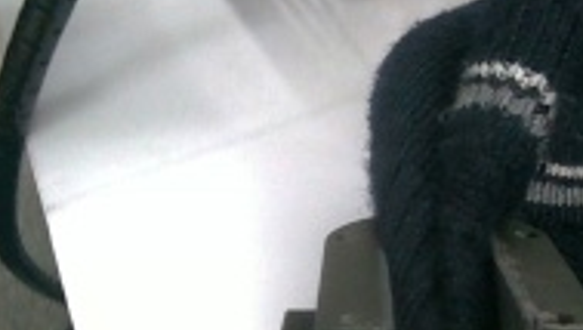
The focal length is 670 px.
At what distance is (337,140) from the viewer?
0.660 feet

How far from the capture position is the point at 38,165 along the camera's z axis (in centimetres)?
20.7

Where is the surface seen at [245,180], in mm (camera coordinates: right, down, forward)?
(-13, 5, 195)

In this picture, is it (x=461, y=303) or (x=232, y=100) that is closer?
(x=461, y=303)

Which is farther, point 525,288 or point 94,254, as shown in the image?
point 94,254

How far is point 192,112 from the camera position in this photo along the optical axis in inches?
8.42

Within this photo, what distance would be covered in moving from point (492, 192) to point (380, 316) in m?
0.03

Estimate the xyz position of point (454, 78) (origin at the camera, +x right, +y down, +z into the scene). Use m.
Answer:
(0.028, -0.015, 0.115)

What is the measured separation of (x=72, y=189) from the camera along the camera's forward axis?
0.20 metres

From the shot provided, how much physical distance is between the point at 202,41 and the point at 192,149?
47 mm

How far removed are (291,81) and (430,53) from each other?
4.06 inches

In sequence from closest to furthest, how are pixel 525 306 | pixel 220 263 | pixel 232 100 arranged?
1. pixel 525 306
2. pixel 220 263
3. pixel 232 100

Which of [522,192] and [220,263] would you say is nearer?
[522,192]

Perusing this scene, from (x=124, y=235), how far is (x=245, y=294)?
3.9 cm

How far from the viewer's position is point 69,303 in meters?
0.18

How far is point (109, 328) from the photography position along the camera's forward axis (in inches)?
6.71

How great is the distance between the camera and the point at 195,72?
225mm

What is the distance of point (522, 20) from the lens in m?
0.11

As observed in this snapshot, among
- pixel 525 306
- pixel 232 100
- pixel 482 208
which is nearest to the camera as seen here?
pixel 525 306

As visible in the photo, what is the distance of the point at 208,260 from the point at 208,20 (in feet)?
0.32

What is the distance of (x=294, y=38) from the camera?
231mm

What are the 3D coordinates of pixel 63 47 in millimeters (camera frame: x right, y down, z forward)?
(-75, -38, 239)
